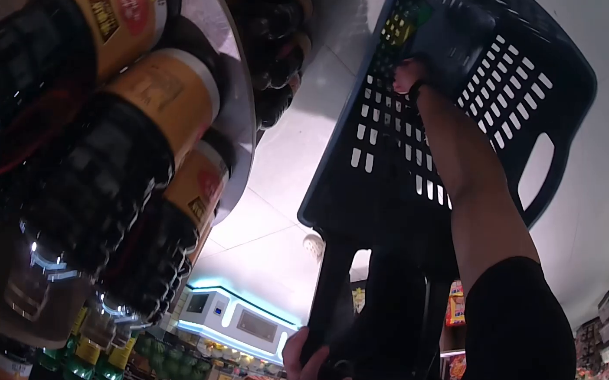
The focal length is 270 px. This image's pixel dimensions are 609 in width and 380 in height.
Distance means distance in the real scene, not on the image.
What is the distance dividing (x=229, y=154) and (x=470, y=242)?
0.314 meters

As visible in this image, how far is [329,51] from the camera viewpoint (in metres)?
0.789

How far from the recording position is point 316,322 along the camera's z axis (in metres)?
0.357

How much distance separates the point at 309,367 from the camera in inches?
11.58

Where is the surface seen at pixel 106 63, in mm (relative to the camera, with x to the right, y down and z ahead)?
(-148, -98, 143)

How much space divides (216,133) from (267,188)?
38.07 inches

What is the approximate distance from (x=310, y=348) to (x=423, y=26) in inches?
31.78

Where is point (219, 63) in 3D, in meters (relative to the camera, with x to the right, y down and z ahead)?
(-0.089, -0.136, 0.254)

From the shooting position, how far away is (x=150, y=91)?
17.4cm

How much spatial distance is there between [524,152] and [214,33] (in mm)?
545

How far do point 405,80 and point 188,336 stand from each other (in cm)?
303.0

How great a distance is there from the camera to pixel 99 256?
5.61 inches

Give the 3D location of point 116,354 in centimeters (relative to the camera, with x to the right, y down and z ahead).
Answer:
(-35.9, 32.8, 34.8)

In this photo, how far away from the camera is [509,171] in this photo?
0.424m

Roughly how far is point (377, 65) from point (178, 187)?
0.687m

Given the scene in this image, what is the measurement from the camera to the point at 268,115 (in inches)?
23.80

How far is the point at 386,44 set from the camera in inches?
24.39

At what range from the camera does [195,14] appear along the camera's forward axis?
21.3 cm
